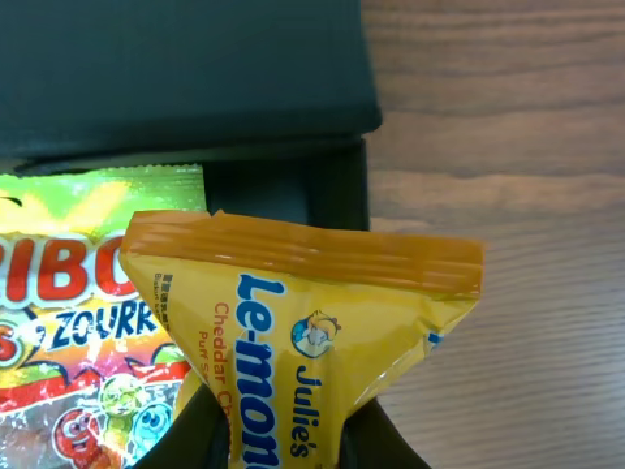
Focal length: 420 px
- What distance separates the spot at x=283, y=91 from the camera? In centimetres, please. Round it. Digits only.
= 9
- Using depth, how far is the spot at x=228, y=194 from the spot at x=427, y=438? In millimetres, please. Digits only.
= 148
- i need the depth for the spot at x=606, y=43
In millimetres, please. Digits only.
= 192
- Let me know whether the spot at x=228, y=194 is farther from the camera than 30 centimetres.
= no
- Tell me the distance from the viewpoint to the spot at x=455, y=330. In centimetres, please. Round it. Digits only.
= 20
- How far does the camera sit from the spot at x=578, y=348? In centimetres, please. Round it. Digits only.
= 21
